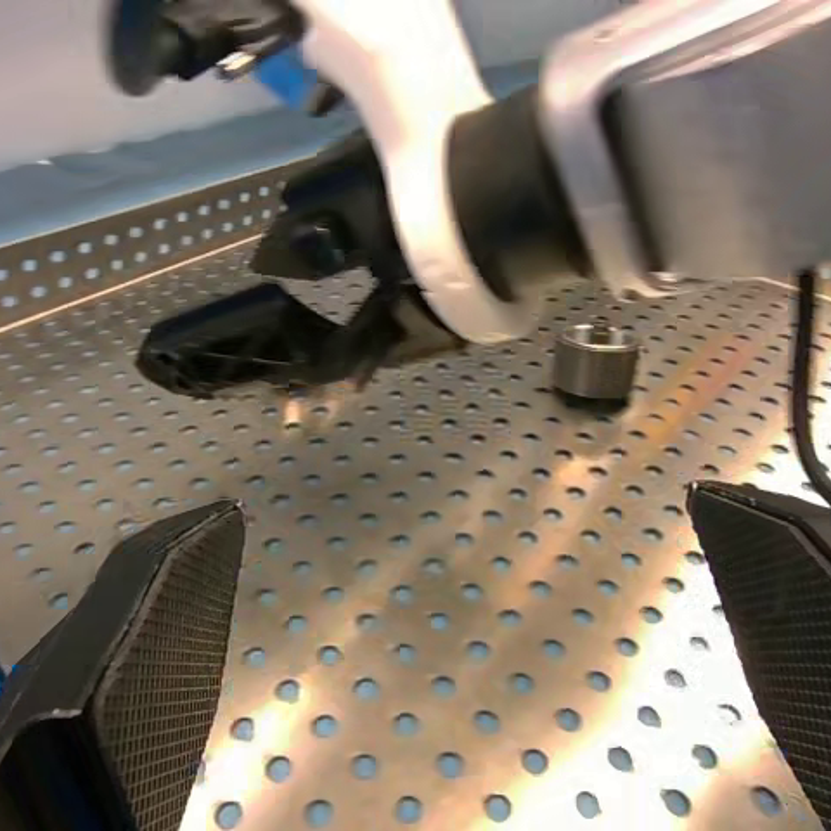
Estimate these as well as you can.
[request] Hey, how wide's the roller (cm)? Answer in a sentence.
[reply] To grasp the roller, the gripper must open about 3.5 cm.
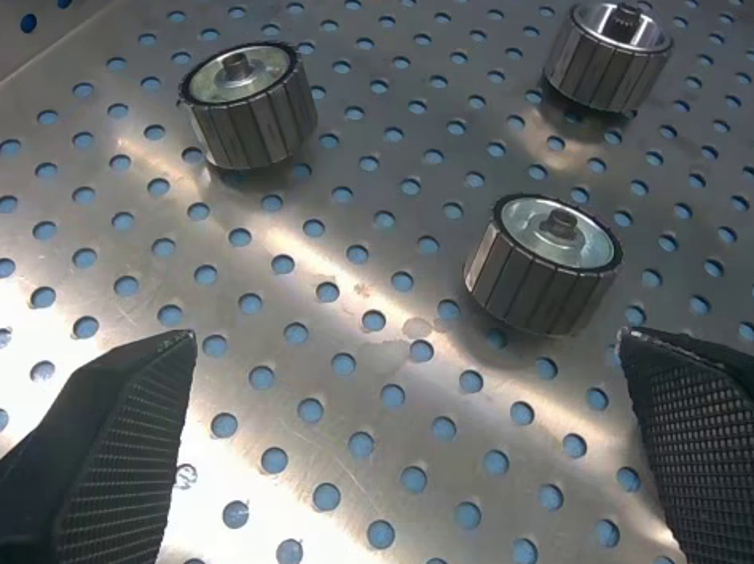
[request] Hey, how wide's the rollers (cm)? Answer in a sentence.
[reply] To grasp the rollers, the gripper must open about 3.6 cm.
